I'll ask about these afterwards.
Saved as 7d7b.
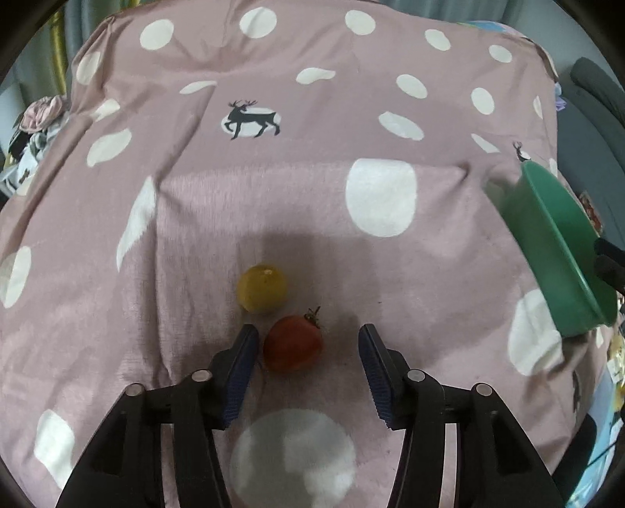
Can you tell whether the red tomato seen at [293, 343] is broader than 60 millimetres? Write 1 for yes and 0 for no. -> 0
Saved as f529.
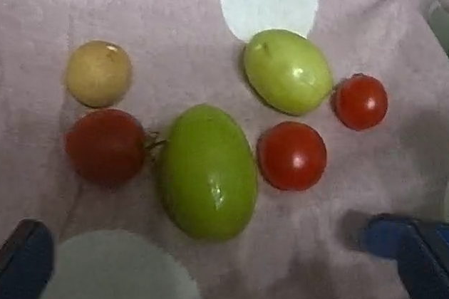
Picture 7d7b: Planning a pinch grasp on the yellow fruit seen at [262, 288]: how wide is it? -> 28 millimetres
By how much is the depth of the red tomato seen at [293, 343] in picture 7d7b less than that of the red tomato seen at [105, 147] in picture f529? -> 42 millimetres
